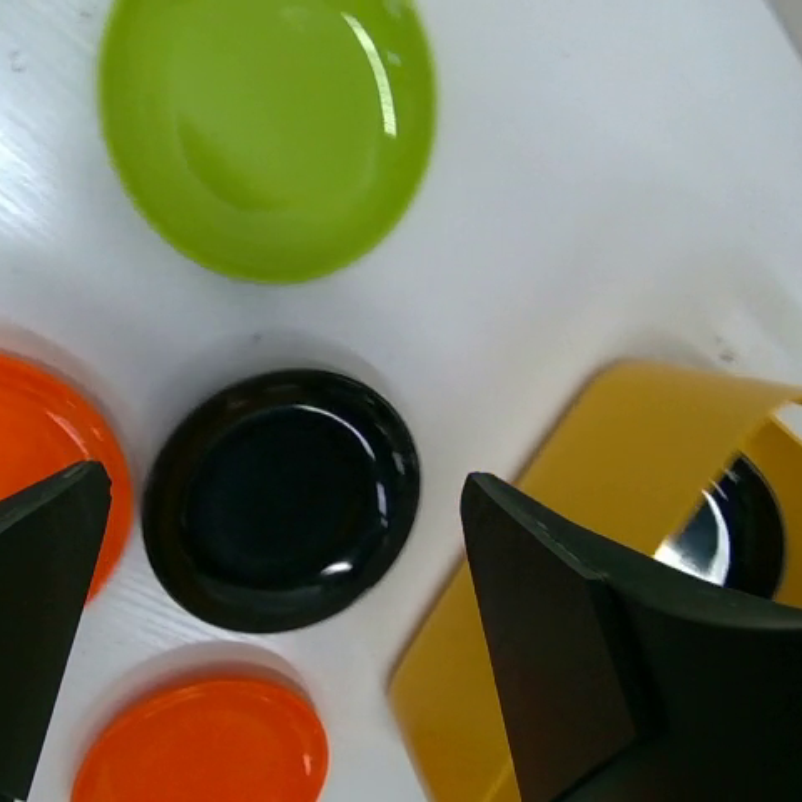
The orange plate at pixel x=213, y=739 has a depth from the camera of 38.4 cm.
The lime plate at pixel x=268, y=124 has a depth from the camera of 29.3 cm.
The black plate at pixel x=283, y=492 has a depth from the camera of 34.6 cm.
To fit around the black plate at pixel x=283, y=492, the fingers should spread 14.7 cm.
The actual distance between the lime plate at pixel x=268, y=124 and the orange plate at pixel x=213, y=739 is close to 33.7 cm.
